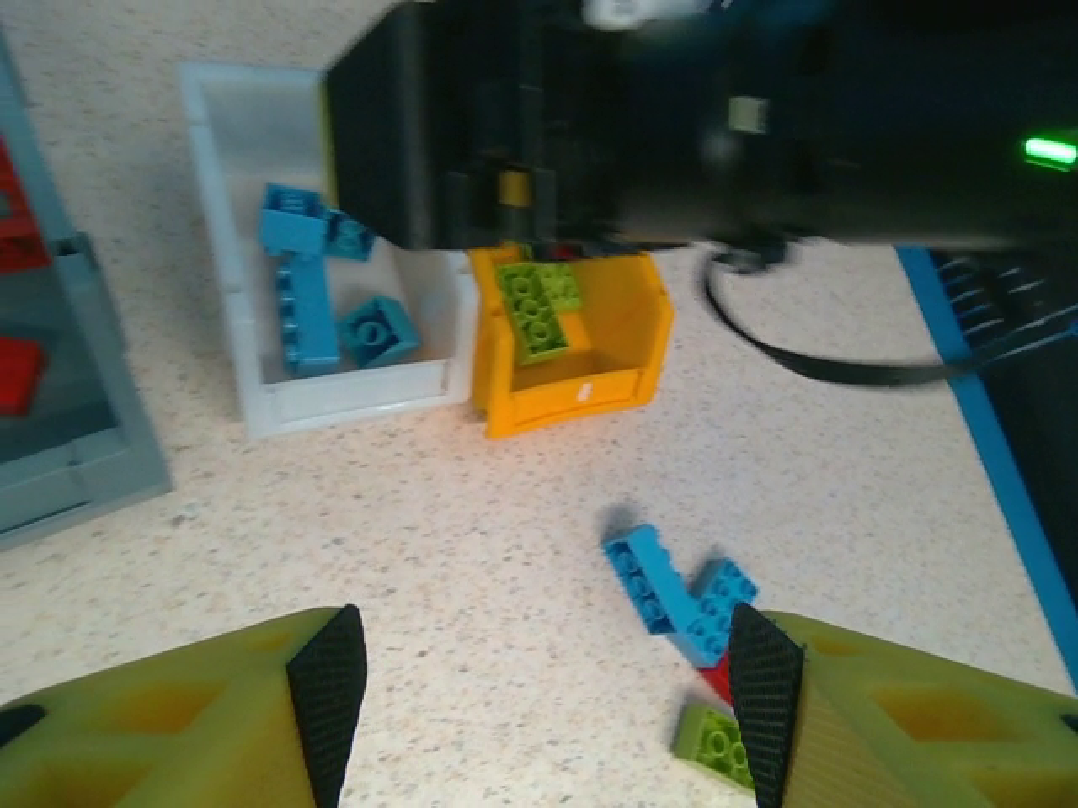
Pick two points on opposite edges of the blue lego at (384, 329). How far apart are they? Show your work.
Actual size ≈ 3.7 cm
Endpoints: (350, 351), (406, 316)
Apparent size = √((406 - 350)² + (351 - 316)²) = 66 px
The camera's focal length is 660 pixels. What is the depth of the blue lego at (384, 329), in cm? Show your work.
Depth = focal length · actual size / apparent size = 660 · 3.7 / 66 = 37.0 cm
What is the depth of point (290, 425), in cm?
32.5
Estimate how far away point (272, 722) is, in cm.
6.6
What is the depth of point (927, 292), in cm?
66.8
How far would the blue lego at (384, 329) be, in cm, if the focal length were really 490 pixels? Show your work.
Depth = focal length · actual size / apparent size = 490 · 3.7 / 66 = 27.5 cm
